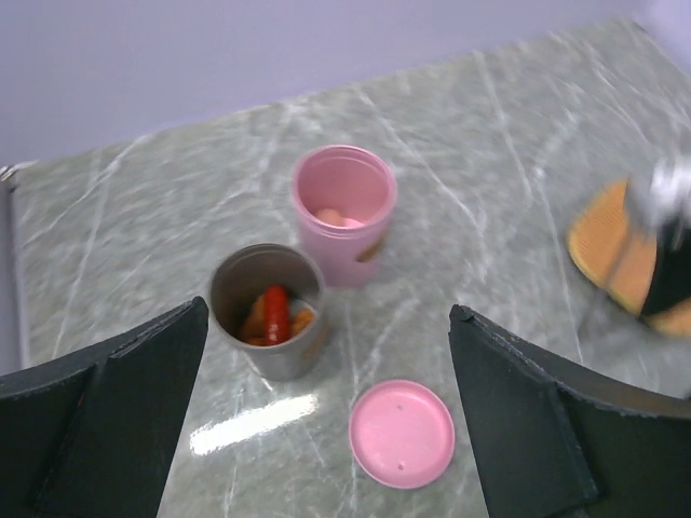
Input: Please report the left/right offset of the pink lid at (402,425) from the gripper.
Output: right by 7.0 cm
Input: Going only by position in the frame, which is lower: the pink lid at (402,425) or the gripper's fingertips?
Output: the pink lid at (402,425)
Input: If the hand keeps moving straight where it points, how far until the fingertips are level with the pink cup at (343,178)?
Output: 30.8 cm
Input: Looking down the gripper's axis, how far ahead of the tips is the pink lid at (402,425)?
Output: 7.9 cm
